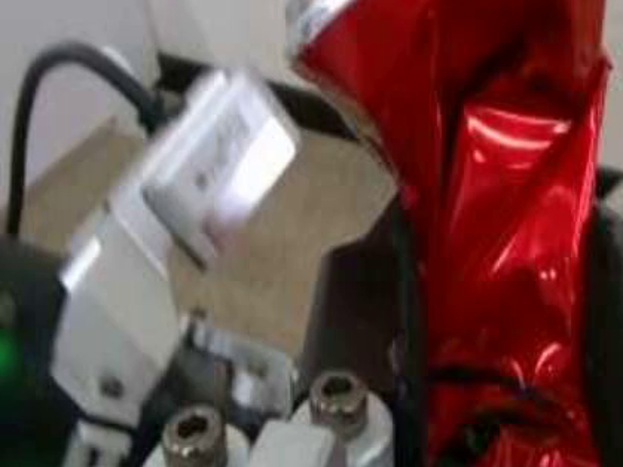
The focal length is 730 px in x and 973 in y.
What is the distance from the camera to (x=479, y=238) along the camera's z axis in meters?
0.116

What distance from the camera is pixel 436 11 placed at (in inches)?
4.25

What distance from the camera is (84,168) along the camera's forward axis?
1.198 metres

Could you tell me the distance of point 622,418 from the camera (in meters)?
0.097

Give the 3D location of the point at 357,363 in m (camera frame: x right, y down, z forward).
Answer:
(0.006, 0.013, 0.094)

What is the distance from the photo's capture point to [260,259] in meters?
0.973

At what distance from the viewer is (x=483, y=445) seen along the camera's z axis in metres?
0.118

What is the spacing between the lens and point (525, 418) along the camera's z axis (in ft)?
0.384

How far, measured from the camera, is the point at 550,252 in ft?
0.375

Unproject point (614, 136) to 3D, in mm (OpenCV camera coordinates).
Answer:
(345, -84, 783)

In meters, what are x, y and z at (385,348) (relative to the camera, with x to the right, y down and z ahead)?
(0.010, 0.012, 0.096)

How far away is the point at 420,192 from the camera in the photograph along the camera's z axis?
0.116m
